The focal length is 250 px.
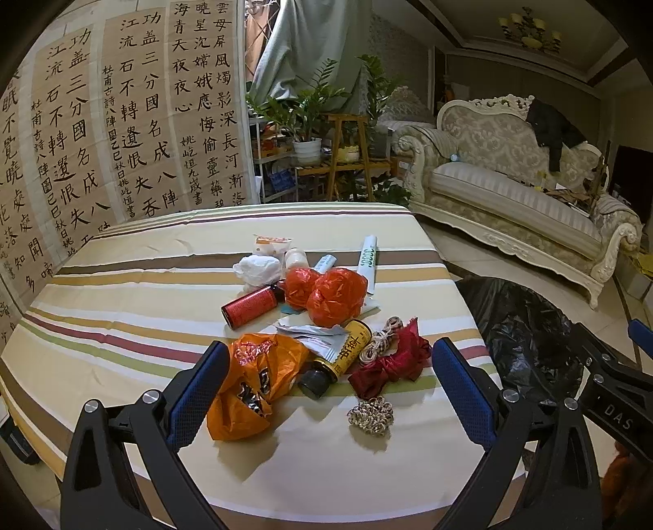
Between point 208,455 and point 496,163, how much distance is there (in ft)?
7.268

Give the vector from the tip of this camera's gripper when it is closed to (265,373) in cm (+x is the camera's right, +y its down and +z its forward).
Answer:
(-4.3, 3.2, 2.3)

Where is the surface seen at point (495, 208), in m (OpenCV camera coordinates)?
(0.987, -0.391, 1.220)

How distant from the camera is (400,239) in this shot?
1.134 ft

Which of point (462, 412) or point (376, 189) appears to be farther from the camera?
point (376, 189)

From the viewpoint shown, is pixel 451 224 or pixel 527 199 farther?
pixel 451 224

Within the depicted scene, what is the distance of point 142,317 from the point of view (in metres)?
0.225

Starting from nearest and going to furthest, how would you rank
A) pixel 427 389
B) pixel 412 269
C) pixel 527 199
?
1. pixel 427 389
2. pixel 412 269
3. pixel 527 199

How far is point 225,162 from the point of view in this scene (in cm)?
94.5

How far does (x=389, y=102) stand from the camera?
102.43 inches

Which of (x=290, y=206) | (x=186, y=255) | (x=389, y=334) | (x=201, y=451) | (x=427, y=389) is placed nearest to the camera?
(x=201, y=451)

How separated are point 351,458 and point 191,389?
0.379 ft

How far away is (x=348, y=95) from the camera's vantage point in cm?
116.2

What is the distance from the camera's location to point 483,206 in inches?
50.21

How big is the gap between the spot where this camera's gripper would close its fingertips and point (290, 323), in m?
0.100

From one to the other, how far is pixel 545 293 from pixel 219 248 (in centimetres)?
164.9

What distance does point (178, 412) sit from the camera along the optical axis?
0.060 metres

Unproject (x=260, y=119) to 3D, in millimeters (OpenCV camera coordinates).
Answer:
(-349, -775, 1048)

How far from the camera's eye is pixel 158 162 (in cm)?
71.6

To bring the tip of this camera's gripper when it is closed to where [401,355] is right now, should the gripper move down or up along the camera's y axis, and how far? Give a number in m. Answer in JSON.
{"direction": "down", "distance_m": 0.023}

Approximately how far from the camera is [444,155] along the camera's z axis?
1.509m

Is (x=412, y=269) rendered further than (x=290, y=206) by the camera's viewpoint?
No

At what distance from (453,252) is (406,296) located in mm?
1386

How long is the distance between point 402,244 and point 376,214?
0.338ft

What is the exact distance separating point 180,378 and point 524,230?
167.9 cm

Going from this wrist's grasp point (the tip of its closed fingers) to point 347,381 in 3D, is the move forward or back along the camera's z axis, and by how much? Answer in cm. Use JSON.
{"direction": "forward", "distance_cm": 4.8}

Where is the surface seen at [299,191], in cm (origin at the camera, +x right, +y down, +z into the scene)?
(-19.6, -53.9, 156.2)
